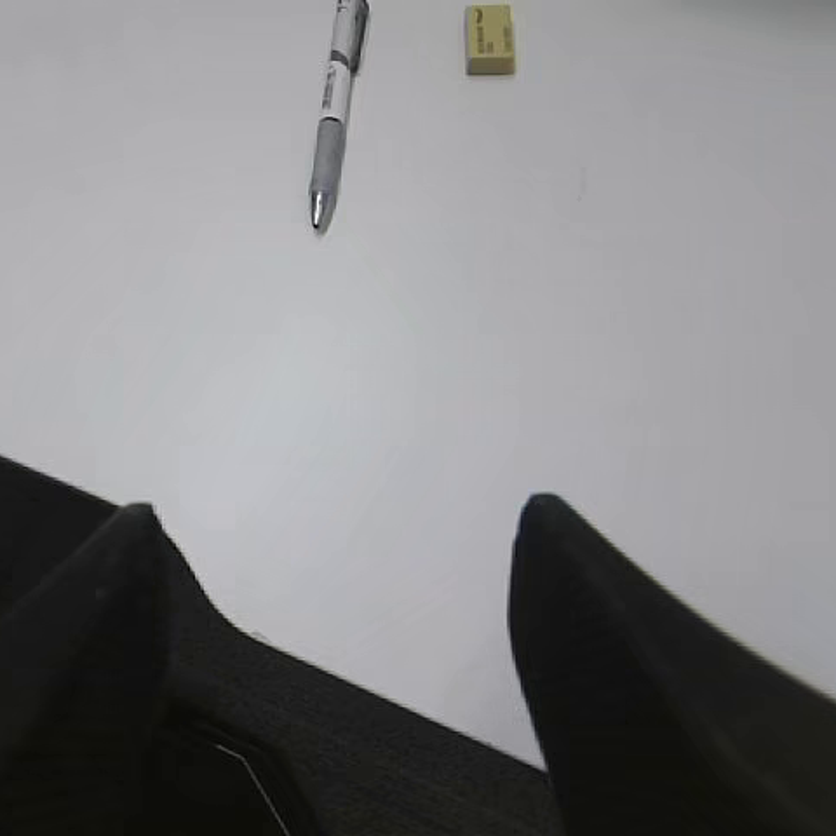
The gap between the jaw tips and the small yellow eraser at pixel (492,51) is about 336 millimetres.
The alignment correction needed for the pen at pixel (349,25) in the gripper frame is 11 millimetres to the right and 60 millimetres up.
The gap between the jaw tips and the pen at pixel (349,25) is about 348 millimetres.
